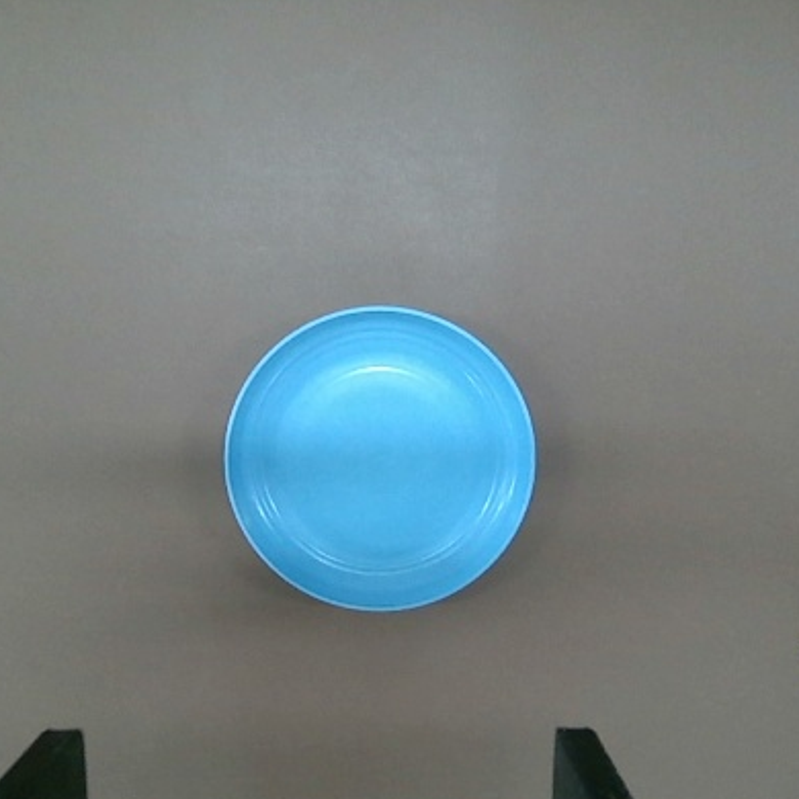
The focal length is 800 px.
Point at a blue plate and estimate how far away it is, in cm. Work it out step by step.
Pixel: (377, 437)
Edge pixels: (226, 458), (533, 458)
Span in the image = 533 - 226 = 307 px
Actual span ≈ 19.5 cm
Distance from the camera = focal length * actual span / span in the image = 800 * 19.5 / 307 = 50.8 cm
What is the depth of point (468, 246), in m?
0.506
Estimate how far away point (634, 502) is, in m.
0.537
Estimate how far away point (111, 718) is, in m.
0.559
